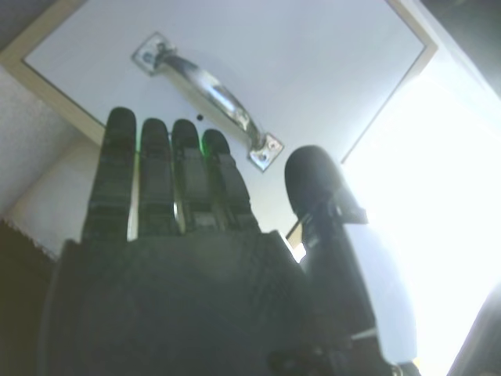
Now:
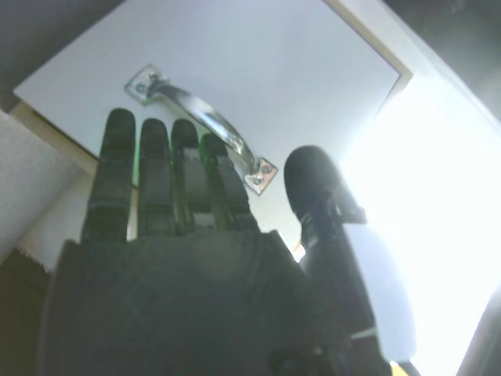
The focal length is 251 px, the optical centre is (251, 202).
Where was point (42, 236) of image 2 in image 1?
[32, 208]
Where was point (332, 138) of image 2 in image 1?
[351, 109]
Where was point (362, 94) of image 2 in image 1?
[385, 64]
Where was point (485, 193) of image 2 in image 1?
[492, 185]
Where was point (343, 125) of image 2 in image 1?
[363, 96]
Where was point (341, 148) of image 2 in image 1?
[360, 121]
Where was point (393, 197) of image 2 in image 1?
[400, 184]
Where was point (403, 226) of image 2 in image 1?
[409, 214]
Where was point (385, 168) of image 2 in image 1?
[394, 152]
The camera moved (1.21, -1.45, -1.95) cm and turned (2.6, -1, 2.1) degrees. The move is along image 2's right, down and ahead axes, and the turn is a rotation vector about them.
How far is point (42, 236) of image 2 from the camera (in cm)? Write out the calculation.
Same point in image 1: (32, 208)
Lens distortion: too large to triangulate
Estimated depth ≈ 34.9 cm
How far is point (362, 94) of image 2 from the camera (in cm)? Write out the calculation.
Same point in image 1: (385, 64)
Lens distortion: too large to triangulate
Estimated depth ≈ 26.0 cm
